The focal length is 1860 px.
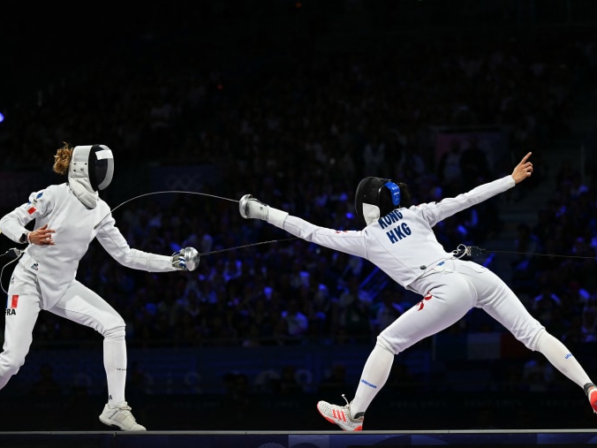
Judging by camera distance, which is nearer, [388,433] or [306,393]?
[388,433]

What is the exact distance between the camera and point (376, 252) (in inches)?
384

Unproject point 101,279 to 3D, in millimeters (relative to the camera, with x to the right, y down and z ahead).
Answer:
(-2041, 575, 19265)

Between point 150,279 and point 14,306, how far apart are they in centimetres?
897

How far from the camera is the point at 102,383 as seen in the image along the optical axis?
650 inches

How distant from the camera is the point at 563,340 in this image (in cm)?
1521

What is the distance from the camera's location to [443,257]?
9.71m

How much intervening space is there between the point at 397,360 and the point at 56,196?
6116 mm

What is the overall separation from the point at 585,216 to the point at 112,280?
4.93 m

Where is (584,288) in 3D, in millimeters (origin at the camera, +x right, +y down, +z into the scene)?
(2559, 578, 16724)

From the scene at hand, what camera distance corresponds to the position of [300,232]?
9993mm

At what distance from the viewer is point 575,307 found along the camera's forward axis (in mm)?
16160

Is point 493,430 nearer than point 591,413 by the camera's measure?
Yes

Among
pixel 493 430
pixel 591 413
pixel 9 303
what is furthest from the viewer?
pixel 591 413

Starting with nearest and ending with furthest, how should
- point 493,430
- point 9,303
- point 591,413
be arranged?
point 493,430 → point 9,303 → point 591,413

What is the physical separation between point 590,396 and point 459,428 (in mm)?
6376

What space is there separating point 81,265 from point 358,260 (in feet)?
11.4

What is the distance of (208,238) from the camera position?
19602 mm

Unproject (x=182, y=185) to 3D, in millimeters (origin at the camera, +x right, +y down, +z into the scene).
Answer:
(-1332, -446, 21381)

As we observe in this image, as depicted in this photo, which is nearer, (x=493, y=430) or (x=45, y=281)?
(x=493, y=430)

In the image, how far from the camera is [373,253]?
9785 millimetres

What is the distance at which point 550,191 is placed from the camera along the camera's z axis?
20.6 meters

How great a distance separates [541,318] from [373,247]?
6604 mm
